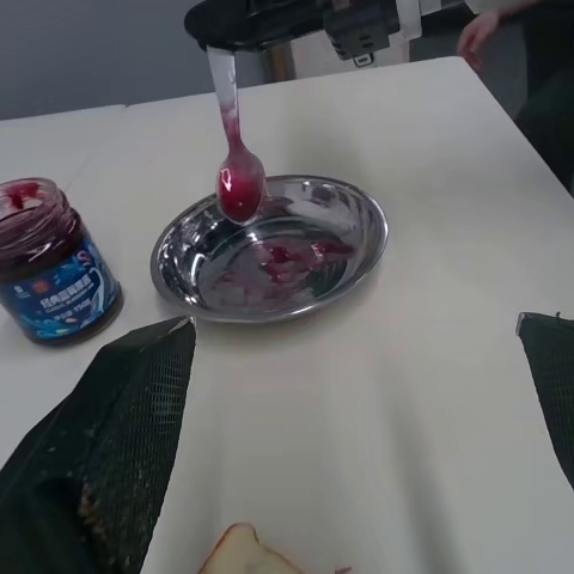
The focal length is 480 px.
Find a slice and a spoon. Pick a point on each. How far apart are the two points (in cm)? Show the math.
Slice: at (251, 553), depth: about 16.0 cm
Spoon: at (239, 189), depth: about 25.8 cm
Difference across the image: about 14.6 cm
Depth difference = 25.8 - 16.0 = 9.8 cm
Total distance = sqrt(difference across the image^2 + depth difference^2) = sqrt(14.6^2 + 9.8^2) = 17.6 cm
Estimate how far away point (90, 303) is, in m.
0.26
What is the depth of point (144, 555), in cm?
7.1
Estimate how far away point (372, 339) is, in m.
0.24
